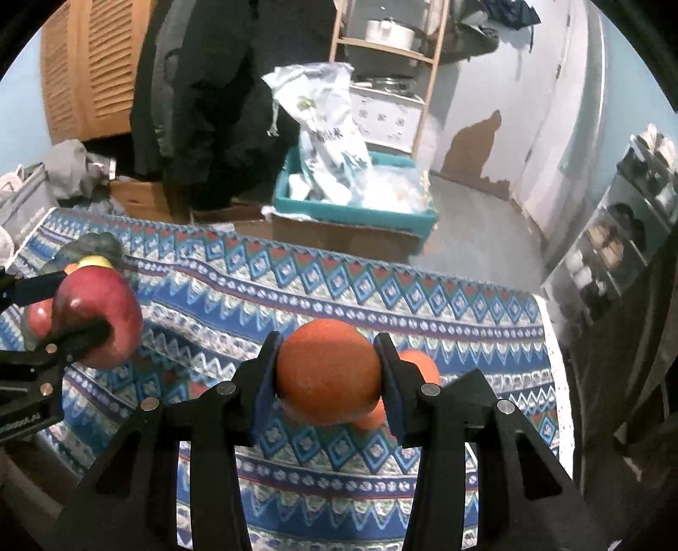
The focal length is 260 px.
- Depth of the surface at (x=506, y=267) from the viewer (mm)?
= 1023
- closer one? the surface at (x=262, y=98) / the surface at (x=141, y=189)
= surface at (x=262, y=98)
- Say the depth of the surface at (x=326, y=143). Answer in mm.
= 498
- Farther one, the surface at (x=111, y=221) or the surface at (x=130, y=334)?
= surface at (x=111, y=221)
